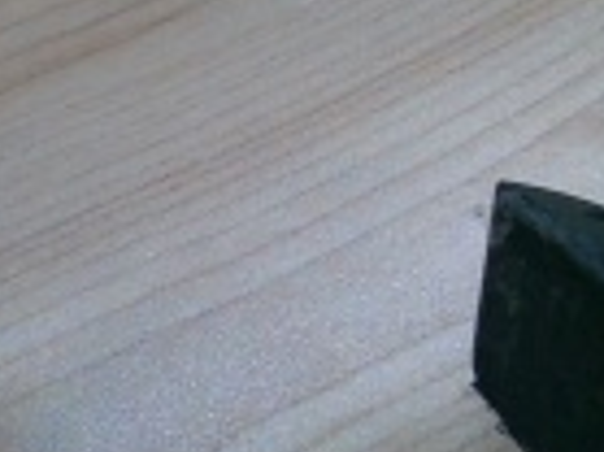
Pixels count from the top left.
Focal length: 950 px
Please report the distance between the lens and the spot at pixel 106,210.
The distance from the camera to the spot at pixel 106,210 is 0.14m.
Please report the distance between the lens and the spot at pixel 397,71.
The distance from the camera to the spot at pixel 397,71 is 0.16m.
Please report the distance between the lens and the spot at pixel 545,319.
The distance from the camera to the spot at pixel 545,319 is 0.10m.
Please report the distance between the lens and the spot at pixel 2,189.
The distance from the camera to the spot at pixel 2,189 is 0.14m.
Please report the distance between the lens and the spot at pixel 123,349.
The distance from the camera to the spot at pixel 123,349 is 0.14m.
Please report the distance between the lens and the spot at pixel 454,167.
The distance from the camera to the spot at pixel 454,167 is 0.16m.
